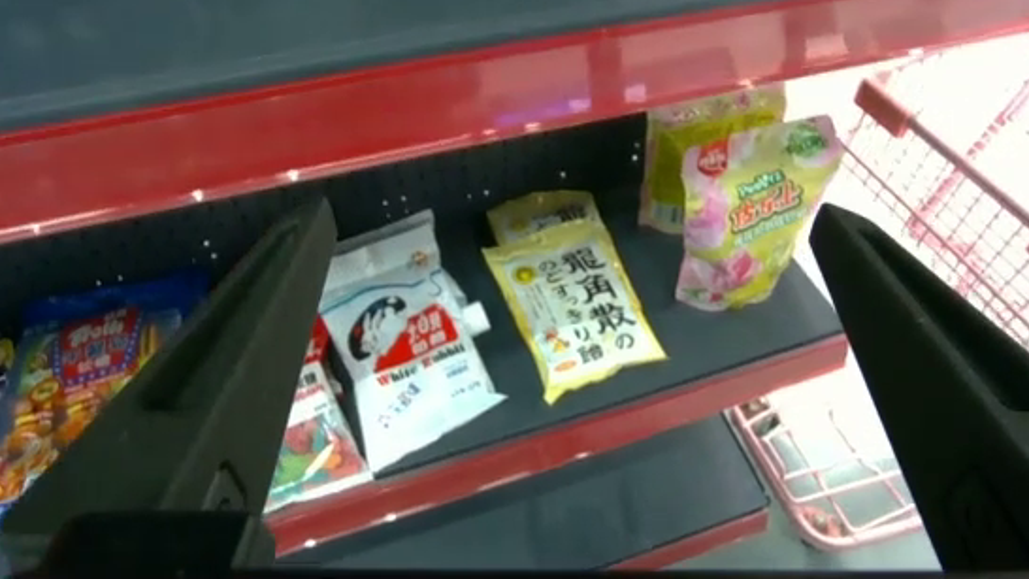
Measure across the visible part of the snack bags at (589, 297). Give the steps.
Physical size ≈ 12.6 cm
Endpoints: (518, 328), (628, 281)
Apparent size = √((628 − 518)² + (328 − 281)²) = 120 px
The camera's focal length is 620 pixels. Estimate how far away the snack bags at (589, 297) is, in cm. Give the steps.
Distance = focal length × physical size / apparent size = 620 × 12.6 / 120 = 65.1 cm
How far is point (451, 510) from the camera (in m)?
0.889
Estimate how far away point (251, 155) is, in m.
0.248
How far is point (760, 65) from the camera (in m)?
0.294
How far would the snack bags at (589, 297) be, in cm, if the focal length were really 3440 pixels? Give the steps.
Distance = focal length × physical size / apparent size = 3440 × 12.6 / 120 = 361.2 cm
